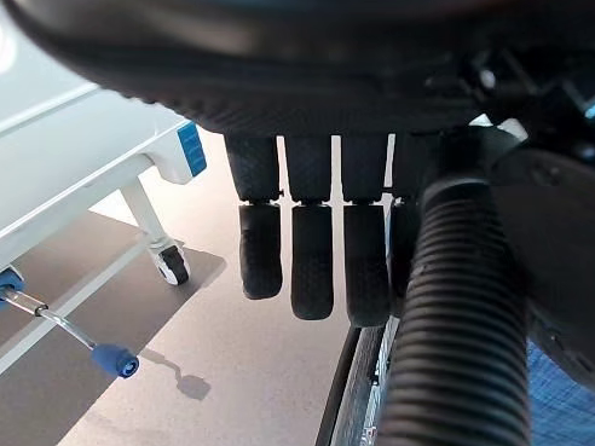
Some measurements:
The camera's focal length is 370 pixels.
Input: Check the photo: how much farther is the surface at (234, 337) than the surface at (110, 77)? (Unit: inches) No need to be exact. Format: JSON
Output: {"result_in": 25}
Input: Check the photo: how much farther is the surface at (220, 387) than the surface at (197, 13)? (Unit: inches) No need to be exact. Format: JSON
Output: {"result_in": 23}
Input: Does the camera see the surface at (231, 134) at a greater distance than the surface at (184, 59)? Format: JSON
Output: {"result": true}
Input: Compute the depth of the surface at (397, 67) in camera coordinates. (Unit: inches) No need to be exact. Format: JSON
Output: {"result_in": 2}
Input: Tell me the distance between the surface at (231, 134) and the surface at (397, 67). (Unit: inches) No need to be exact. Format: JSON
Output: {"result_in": 2}
